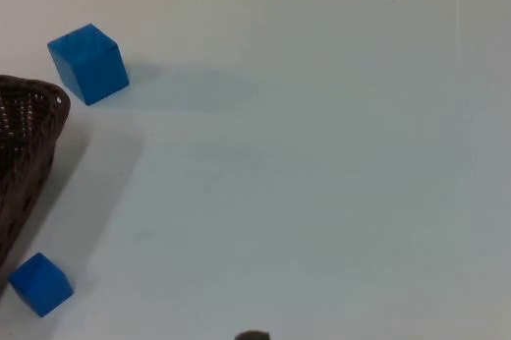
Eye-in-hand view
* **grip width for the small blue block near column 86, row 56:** 65 mm
